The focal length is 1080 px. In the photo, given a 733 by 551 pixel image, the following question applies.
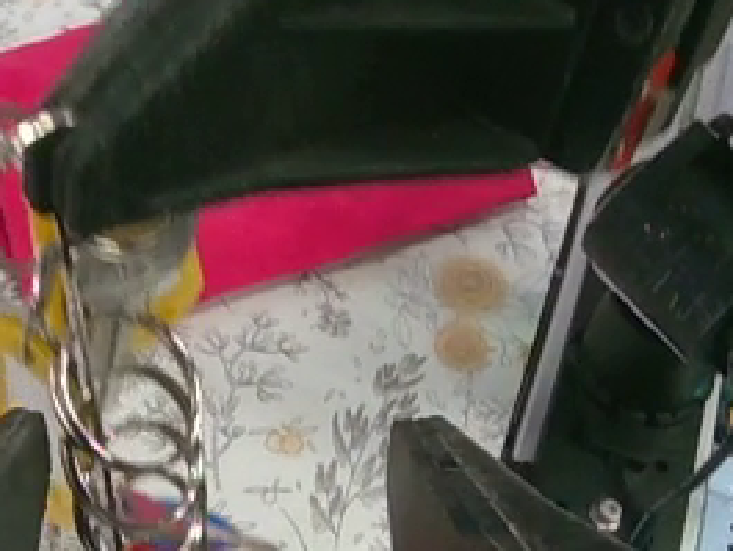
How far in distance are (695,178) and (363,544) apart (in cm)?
20.8

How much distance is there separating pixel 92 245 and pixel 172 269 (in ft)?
0.060

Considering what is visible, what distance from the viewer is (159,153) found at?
13.2cm

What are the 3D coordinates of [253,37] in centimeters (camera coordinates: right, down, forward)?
(-1.4, -2.9, 13.3)

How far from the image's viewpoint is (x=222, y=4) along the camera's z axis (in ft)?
0.421

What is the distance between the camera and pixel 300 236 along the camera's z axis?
1.832ft

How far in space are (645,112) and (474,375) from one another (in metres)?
0.380

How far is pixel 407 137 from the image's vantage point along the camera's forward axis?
0.165 meters

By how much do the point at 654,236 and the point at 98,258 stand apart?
13.41 inches

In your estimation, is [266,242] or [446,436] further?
[266,242]

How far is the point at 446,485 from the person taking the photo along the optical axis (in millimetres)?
117

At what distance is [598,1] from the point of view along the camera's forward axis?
0.523 ft

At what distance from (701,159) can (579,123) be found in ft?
0.965

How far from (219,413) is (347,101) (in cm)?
37.1

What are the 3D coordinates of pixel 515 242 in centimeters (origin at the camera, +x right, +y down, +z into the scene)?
(7.9, -1.8, 60.1)

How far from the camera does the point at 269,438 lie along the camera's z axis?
503 millimetres

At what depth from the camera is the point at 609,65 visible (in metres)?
0.164

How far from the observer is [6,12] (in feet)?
2.147

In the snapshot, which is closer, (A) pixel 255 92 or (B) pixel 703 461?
(A) pixel 255 92

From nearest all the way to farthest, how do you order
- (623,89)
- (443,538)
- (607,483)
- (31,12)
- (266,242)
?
(443,538) → (623,89) → (607,483) → (266,242) → (31,12)

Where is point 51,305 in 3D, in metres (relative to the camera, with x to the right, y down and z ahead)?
(-0.041, 0.004, 0.138)

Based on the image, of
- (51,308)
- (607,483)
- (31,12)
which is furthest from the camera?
(31,12)
